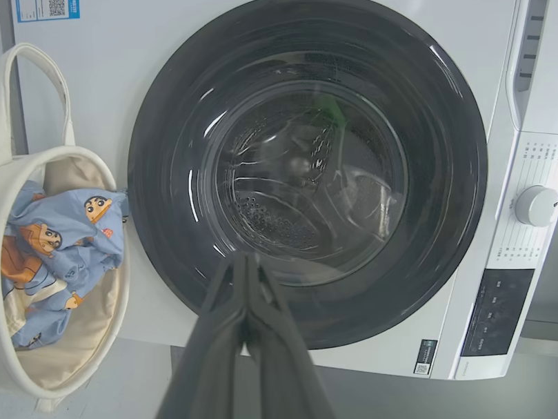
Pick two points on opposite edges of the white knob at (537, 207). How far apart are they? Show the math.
Actual size ≈ 6.2 cm
Endpoints: (533, 225), (544, 187)
Size in pixels = √((544 − 533)² + (225 − 187)²) = 40 px
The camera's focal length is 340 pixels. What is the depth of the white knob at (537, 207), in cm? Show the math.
Distance = focal length × actual size / size in pixels = 340 × 6.2 / 40 = 52.7 cm
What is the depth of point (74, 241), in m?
0.438
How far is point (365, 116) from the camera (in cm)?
51.3
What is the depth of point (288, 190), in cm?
56.7
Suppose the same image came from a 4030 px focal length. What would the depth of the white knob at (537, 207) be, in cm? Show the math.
Distance = focal length × actual size / size in pixels = 4030 × 6.2 / 40 = 624.6 cm
